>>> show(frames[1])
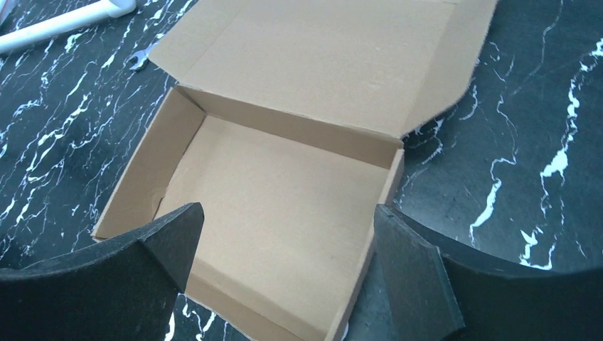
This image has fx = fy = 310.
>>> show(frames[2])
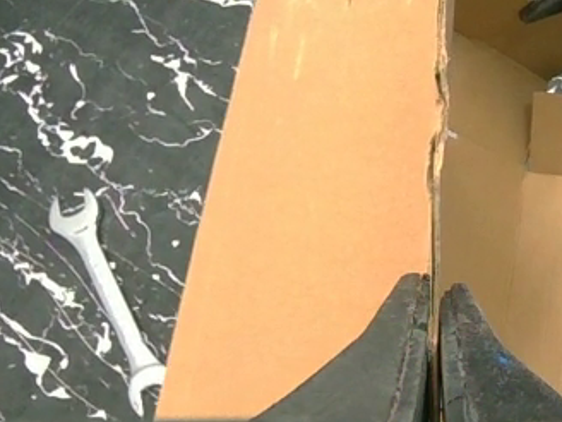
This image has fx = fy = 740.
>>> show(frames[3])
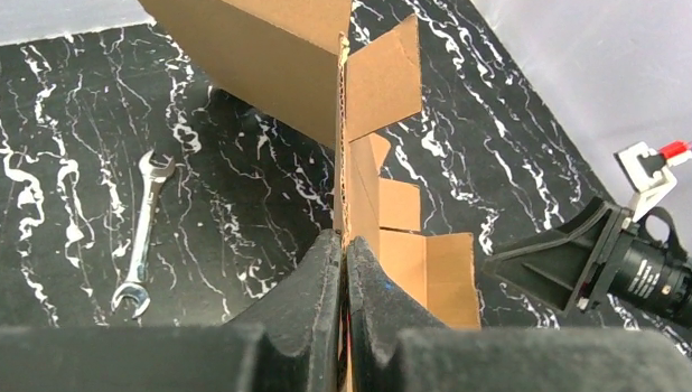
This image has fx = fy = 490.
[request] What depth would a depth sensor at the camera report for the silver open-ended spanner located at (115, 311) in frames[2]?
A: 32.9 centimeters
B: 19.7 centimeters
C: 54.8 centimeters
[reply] C
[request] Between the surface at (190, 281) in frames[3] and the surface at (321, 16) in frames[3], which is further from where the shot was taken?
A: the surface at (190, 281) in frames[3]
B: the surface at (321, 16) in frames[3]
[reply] A
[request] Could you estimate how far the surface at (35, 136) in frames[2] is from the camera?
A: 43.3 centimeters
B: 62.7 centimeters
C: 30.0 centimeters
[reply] B
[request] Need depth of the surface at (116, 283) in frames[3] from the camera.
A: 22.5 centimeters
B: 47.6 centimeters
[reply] B
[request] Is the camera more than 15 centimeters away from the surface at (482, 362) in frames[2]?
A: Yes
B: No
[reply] B
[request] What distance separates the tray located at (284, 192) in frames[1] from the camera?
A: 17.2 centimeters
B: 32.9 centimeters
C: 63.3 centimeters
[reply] B
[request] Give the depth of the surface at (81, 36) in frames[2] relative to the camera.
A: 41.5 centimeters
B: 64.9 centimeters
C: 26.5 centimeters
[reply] B
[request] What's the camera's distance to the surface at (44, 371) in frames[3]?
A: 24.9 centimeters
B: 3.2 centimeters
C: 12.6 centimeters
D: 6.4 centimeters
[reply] B
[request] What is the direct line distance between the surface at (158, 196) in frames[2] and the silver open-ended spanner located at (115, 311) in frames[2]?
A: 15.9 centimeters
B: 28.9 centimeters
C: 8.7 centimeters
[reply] C
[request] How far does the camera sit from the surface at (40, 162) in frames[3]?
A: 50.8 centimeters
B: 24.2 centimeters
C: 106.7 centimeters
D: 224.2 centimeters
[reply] A
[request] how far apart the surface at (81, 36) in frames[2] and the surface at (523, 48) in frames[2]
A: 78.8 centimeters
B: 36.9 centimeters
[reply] B
